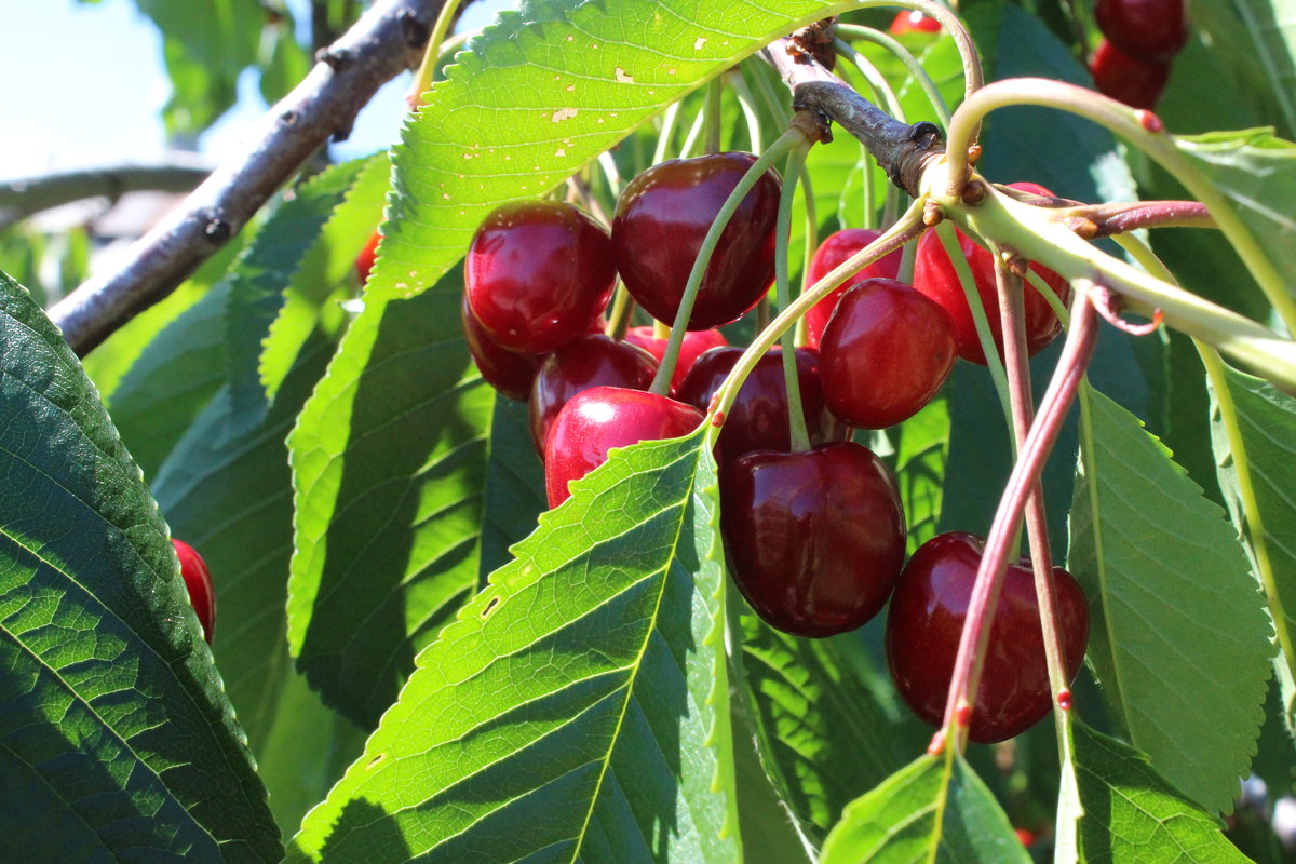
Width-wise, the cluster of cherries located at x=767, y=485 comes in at 3 in.
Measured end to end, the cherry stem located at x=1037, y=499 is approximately 2 in.
